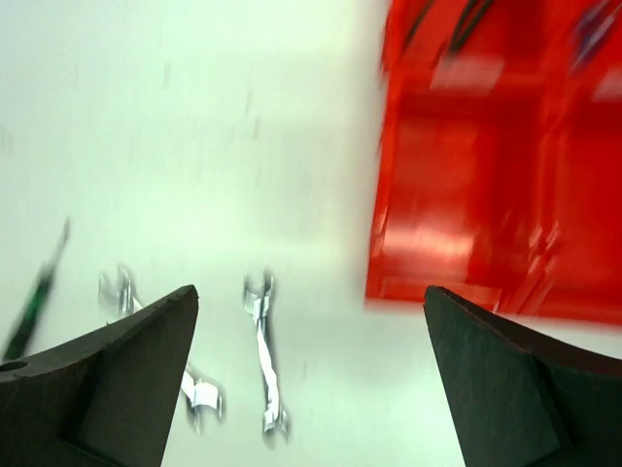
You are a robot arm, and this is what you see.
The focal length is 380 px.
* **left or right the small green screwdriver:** left
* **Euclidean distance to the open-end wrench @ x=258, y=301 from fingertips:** 21.7 cm
